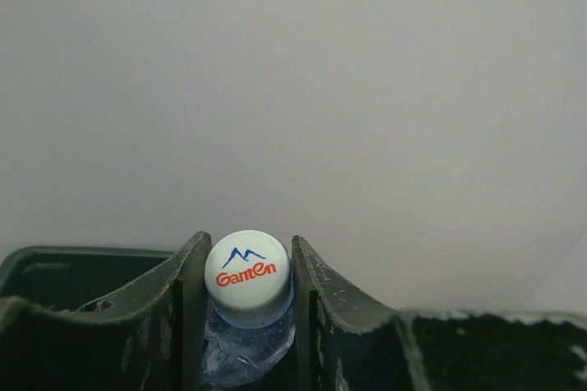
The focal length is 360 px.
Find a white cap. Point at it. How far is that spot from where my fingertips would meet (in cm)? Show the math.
Where the fingertips would meet: pixel (253, 241), depth ≈ 14.9 cm
White cap: pixel (248, 269), depth ≈ 12.2 cm
Forward = object depth - fingertip depth = 12.2 - 14.9 = -2.7 cm
Right of the fingertips ≈ -0.1 cm
Down from the fingertips ≈ 0.6 cm
Total distance = sqrt(forward^2 + right^2 + down^2) = sqrt((-2.7)^2 + (-0.1)^2 + 0.6^2) = 2.8 cm
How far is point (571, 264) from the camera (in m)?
0.69
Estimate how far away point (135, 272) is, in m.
0.35
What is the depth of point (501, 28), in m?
0.37
